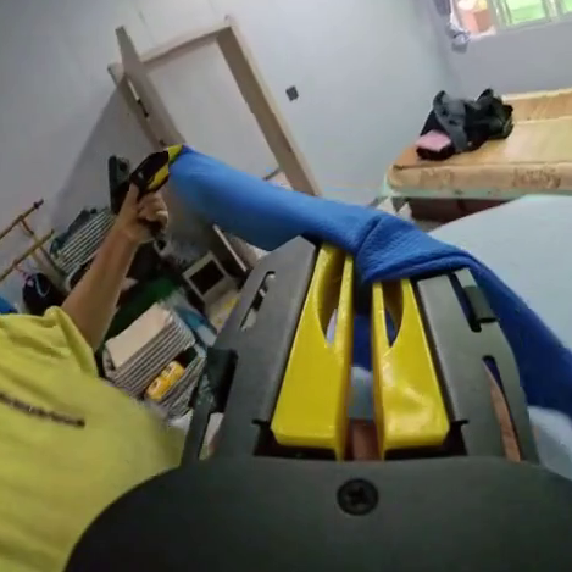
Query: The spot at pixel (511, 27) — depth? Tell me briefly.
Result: Its depth is about 225 centimeters.
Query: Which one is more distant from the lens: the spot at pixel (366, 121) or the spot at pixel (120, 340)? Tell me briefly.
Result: I'd go with the spot at pixel (366, 121).
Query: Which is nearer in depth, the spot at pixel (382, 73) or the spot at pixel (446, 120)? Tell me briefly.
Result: The spot at pixel (446, 120) is closer.
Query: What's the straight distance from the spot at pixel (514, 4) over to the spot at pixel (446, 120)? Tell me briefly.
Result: Estimated: 191 centimeters.
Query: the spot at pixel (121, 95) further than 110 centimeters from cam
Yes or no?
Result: yes
